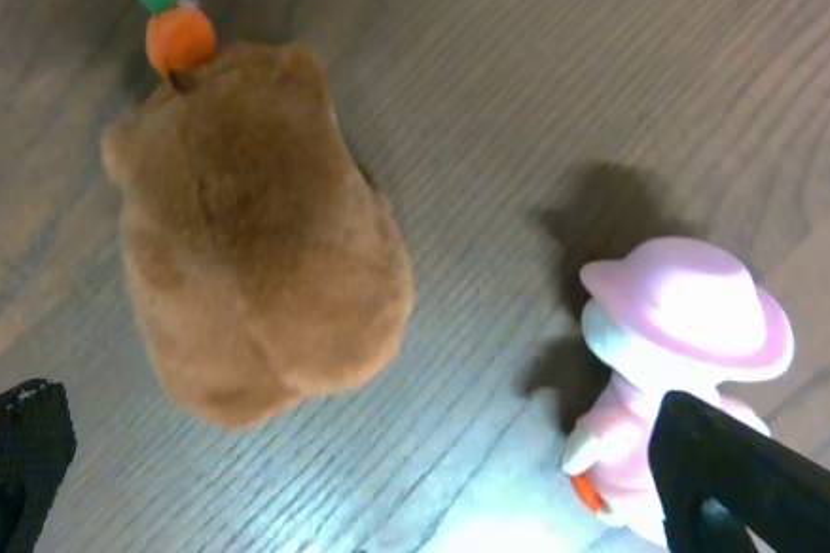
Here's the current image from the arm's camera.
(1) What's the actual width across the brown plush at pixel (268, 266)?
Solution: 6.9cm
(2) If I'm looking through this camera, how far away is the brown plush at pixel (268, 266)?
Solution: 14.6cm
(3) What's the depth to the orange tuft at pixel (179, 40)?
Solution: 18.1cm
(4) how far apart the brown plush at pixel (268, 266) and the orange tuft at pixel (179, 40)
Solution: 7.8cm
